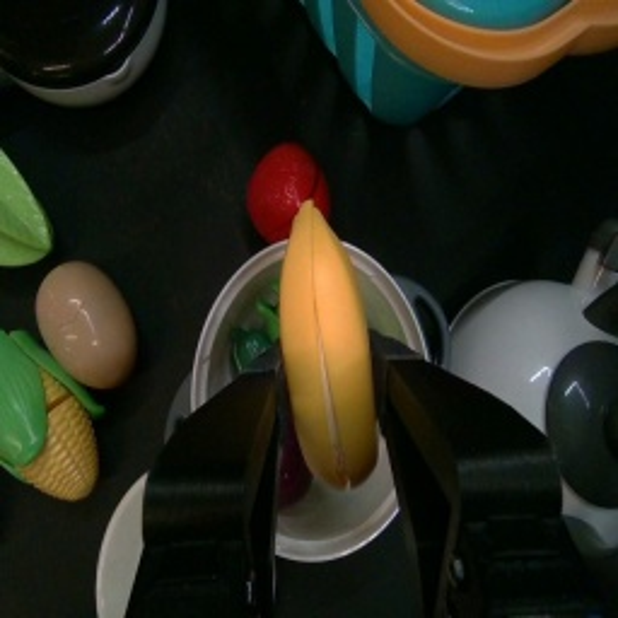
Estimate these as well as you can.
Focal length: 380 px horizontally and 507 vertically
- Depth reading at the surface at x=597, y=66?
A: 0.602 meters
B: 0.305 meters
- B
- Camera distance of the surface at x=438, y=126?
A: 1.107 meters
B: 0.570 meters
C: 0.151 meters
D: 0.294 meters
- D
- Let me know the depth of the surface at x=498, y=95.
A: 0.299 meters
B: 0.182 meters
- A
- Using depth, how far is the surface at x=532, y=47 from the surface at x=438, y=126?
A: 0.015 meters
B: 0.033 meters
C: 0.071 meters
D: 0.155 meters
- D
